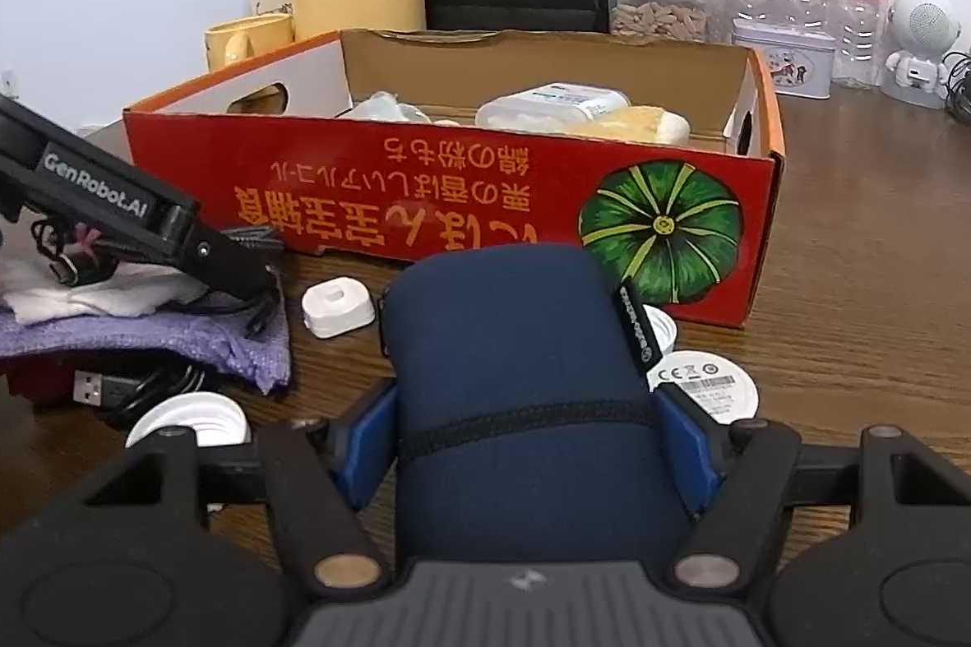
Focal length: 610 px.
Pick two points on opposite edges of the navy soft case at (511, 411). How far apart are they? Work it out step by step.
Actual size ≈ 5.4 cm
Endpoints: (400, 419), (650, 402)
Size in pixels = sqrt((650 - 400)^2 + (419 - 402)^2) = 251 px
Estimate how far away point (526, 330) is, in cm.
13.6
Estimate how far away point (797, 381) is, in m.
0.199
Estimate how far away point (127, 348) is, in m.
0.166
